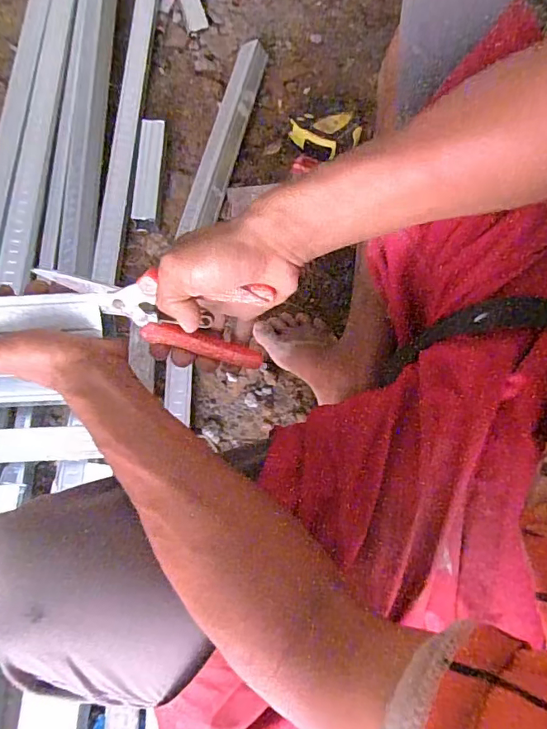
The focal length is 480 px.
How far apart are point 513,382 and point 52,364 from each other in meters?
0.32

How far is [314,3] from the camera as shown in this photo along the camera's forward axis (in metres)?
0.89

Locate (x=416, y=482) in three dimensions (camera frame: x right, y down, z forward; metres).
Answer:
(0.100, 0.082, 0.342)

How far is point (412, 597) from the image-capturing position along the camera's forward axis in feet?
1.02

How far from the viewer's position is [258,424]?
657mm

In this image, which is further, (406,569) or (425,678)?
(406,569)

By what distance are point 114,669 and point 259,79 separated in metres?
0.83

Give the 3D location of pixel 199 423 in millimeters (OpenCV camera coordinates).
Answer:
(-100, 79, 650)

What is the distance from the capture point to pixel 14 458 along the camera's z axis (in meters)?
0.53

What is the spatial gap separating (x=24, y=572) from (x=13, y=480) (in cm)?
31.1

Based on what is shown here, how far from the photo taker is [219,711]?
269mm

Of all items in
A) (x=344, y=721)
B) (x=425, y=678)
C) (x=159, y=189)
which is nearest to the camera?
(x=425, y=678)

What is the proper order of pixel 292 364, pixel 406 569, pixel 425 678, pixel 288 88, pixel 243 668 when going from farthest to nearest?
pixel 288 88 → pixel 292 364 → pixel 406 569 → pixel 243 668 → pixel 425 678

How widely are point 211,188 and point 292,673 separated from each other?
2.124ft

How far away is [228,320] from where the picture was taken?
37.4cm

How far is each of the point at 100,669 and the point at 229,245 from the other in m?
0.26

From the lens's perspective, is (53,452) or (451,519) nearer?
(451,519)

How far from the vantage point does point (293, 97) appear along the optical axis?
822 mm

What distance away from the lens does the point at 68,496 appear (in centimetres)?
31.5

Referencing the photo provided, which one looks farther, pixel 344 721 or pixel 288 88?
pixel 288 88

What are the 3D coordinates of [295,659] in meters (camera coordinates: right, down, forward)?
(0.010, 0.130, 0.216)

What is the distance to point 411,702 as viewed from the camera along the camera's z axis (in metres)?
0.15

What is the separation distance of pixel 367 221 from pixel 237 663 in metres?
0.25
